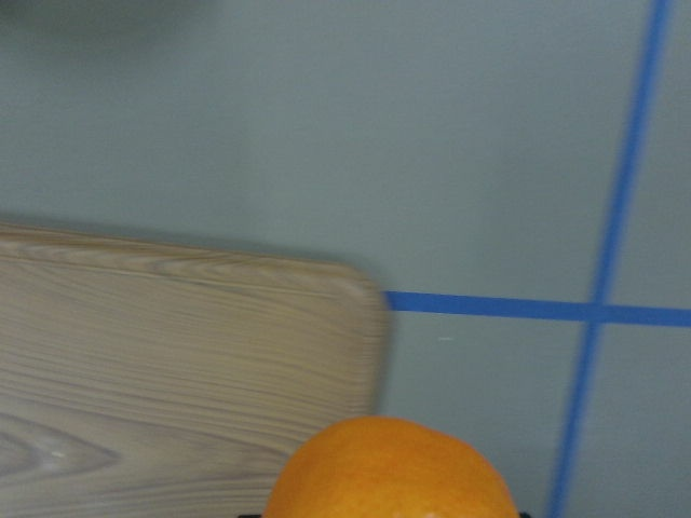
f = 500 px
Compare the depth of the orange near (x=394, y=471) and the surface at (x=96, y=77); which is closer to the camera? The orange near (x=394, y=471), I think.
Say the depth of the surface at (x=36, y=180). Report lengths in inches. 9.3 in, roughly.
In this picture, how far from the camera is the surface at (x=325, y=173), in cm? That's 24.4 cm.
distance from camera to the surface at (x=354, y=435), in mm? Roughly 134 mm from the viewpoint.
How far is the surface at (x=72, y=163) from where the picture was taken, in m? The surface at (x=72, y=163) sits about 0.236 m away.
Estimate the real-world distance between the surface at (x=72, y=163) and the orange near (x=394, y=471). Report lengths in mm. Looks like 206 mm.
